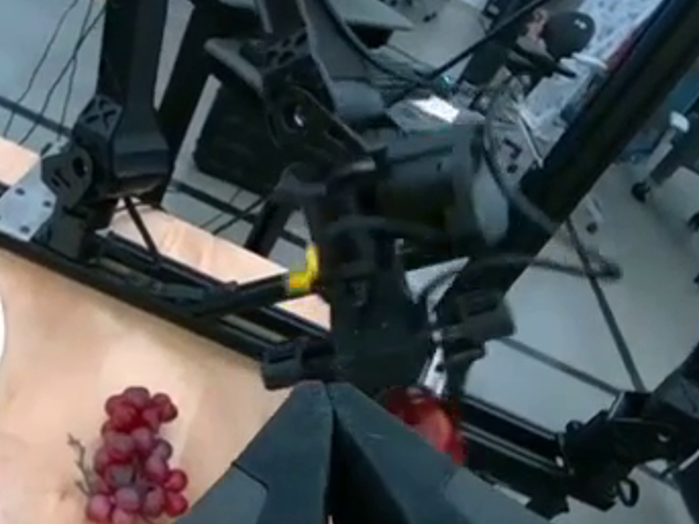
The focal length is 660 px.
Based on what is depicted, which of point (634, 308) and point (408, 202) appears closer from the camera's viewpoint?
point (408, 202)

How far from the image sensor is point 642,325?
3.582 meters

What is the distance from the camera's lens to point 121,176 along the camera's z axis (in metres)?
0.568

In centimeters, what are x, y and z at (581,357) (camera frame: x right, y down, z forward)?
(99.4, 42.1, 299.3)

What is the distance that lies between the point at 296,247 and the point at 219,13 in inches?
59.50

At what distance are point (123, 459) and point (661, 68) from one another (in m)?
0.471

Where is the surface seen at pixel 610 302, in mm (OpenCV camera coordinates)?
(1327, 217, 3592)

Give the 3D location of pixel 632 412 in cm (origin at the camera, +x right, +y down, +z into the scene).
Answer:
(28.8, 15.6, 71.2)

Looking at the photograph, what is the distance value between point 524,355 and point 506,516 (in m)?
2.829

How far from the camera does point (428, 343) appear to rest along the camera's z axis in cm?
43.7

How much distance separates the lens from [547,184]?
562 millimetres

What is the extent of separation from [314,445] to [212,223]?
2.358 metres

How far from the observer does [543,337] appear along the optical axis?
2966 millimetres

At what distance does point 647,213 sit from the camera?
5.306 m

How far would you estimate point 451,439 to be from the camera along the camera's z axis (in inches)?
19.60

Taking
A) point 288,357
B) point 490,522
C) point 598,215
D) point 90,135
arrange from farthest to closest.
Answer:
point 598,215 → point 90,135 → point 288,357 → point 490,522

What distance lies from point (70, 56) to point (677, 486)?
2986 mm

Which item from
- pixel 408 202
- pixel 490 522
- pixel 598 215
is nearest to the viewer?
pixel 490 522

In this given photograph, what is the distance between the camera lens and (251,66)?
1100 millimetres

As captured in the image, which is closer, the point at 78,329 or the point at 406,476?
the point at 406,476

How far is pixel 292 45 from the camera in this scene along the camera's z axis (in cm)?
43.3

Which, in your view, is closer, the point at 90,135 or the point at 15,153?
the point at 90,135

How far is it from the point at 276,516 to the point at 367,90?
1.375 feet
